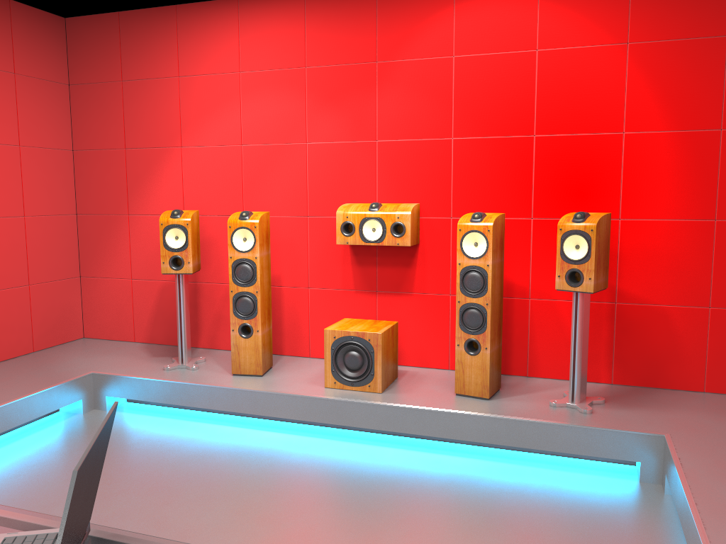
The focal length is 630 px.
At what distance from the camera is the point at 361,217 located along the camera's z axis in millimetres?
3971

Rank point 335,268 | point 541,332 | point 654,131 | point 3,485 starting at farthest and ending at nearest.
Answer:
point 335,268 → point 541,332 → point 654,131 → point 3,485

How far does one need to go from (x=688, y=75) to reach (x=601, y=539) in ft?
8.26

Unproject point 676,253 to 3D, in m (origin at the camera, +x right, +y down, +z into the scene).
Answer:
(1.80, -0.11, 3.62)

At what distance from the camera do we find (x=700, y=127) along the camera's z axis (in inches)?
138

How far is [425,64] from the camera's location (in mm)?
3960

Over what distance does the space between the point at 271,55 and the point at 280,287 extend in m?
1.60

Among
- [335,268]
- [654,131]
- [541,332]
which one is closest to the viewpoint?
[654,131]

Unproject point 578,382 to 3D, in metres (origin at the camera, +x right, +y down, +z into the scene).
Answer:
(1.16, 0.60, 3.39)

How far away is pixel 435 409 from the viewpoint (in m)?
3.38

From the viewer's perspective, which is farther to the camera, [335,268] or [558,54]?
[335,268]

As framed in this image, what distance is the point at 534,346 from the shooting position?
12.9ft

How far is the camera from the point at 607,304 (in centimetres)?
377

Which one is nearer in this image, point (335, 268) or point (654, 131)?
point (654, 131)

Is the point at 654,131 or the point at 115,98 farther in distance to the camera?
the point at 115,98

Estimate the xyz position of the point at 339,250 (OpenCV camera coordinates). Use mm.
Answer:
(-162, -148, 4295)

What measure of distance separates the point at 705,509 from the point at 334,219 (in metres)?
2.74

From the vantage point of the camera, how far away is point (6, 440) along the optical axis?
3.62 metres

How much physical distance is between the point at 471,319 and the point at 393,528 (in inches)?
50.2

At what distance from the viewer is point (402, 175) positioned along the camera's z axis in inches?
161

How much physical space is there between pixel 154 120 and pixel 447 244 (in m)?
2.36

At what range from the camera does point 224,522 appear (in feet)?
8.88

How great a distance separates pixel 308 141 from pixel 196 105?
2.99 ft
